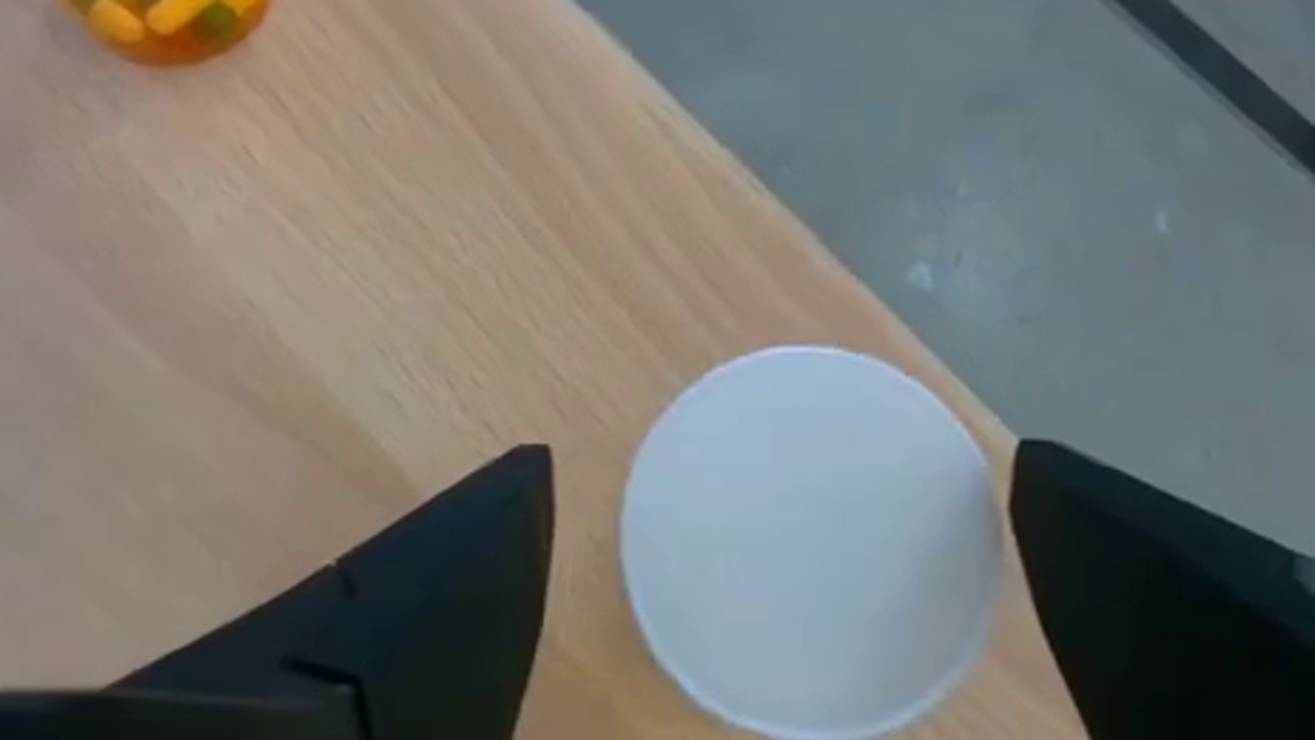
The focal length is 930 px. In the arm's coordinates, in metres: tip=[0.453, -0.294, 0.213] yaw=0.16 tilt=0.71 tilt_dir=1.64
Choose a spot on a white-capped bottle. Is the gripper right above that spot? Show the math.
White-capped bottle: pixel (806, 539)
Where the gripper would land: (804, 497)
Offset right in the picture: about 0.000 m
Offset up in the picture: about -0.005 m
Picture right, in the arm's axes = (cos(yaw), sin(yaw)) = (cos(0.16), sin(0.16)) = (0.987, 0.159)
Picture up, in the arm's axes = (-sin(yaw), cos(yaw)) = (-0.159, 0.987)
Move = offset right * picture right + offset up * picture up = 0.000 * (0.987, 0.159) + (-0.005) * (-0.159, 0.987) = (0.001, -0.005) m
New position = tip + move = (0.453, -0.294) + (0.001, -0.005) = (0.454, -0.299) m
Distance to move = sqrt(0.001^2 + (-0.005)^2) = 0.005 m
Lined up (within 0.02 m)? 0.005 < 0.02, so yes
